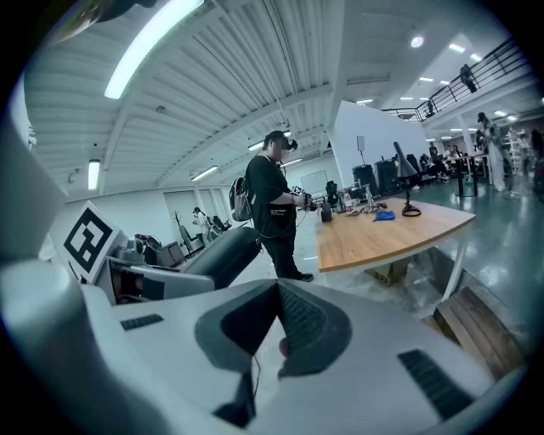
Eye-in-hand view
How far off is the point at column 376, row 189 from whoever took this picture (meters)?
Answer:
2.983
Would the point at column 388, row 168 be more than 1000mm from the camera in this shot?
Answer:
yep
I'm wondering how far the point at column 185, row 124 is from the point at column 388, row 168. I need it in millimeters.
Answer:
5018
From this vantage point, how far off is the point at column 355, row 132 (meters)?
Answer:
3.070
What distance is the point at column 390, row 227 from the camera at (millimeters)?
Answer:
617
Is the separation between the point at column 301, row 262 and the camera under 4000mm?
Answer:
yep
